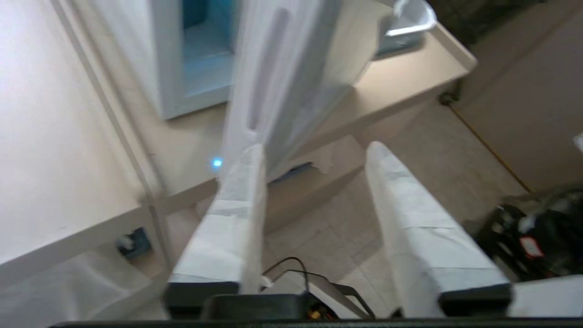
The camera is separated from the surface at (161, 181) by 40.7 centimetres.
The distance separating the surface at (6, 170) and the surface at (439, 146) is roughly 193.5 centimetres.
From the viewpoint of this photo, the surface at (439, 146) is 182.0 centimetres away.
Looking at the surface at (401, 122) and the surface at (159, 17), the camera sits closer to the surface at (159, 17).
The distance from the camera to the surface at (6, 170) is 36.0 centimetres.
